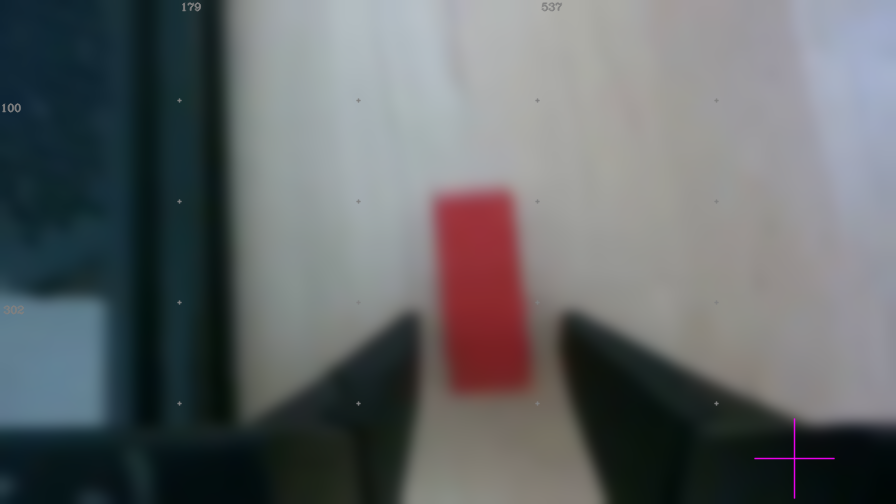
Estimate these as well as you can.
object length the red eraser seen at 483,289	4.9 cm
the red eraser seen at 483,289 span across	2.0 cm
